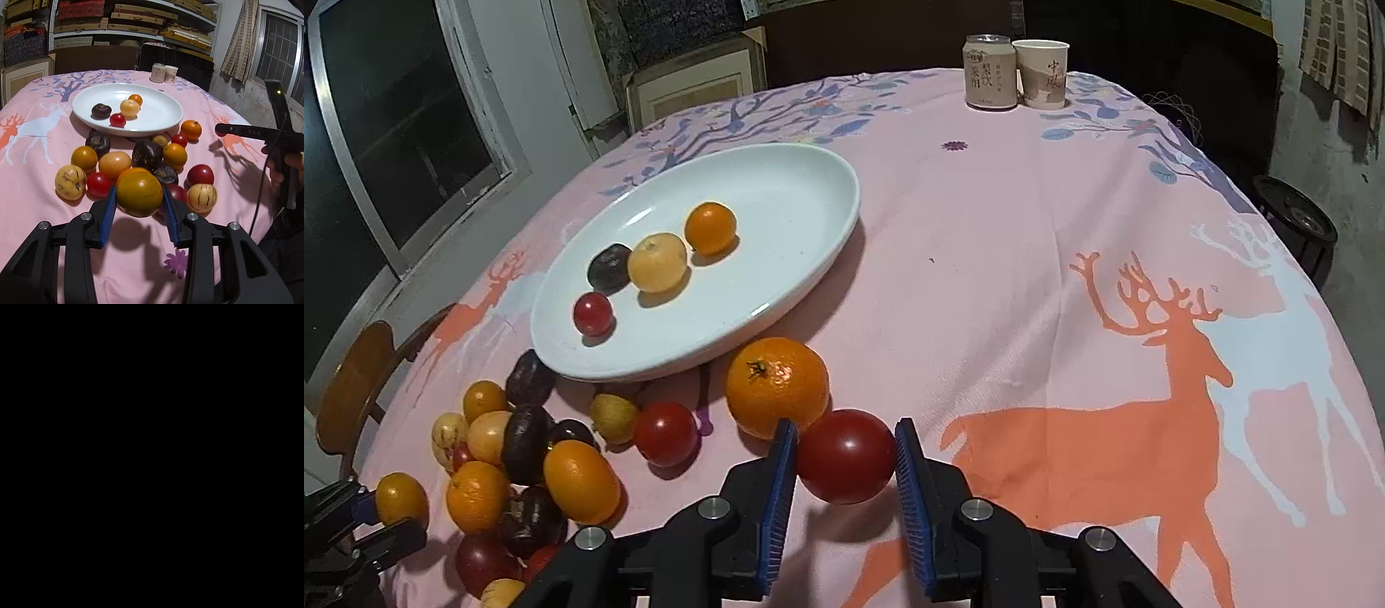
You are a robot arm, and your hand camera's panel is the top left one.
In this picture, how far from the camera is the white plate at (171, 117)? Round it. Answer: I'd say 33 centimeters.
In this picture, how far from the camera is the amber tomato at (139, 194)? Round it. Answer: I'd say 10 centimeters.
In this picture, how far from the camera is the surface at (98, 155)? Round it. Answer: I'd say 20 centimeters.
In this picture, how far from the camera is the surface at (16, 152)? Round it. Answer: I'd say 17 centimeters.
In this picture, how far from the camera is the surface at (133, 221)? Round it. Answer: I'd say 15 centimeters.
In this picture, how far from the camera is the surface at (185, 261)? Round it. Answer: I'd say 11 centimeters.
